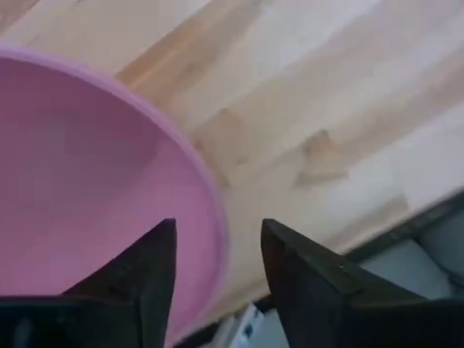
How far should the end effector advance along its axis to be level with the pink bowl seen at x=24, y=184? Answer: About 56 mm.
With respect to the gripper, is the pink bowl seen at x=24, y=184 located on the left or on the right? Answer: It's left for the pink bowl seen at x=24, y=184.
